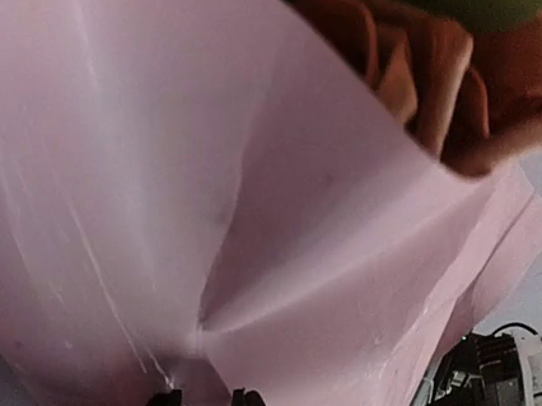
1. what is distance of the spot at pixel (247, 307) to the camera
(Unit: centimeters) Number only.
10.8
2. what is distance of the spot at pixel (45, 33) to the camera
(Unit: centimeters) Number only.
5.7
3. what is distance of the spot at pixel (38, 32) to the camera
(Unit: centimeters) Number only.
5.6
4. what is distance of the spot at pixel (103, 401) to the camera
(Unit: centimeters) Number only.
7.8
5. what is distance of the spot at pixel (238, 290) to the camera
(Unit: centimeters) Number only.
10.4
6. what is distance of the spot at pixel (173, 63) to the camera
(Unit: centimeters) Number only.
7.5
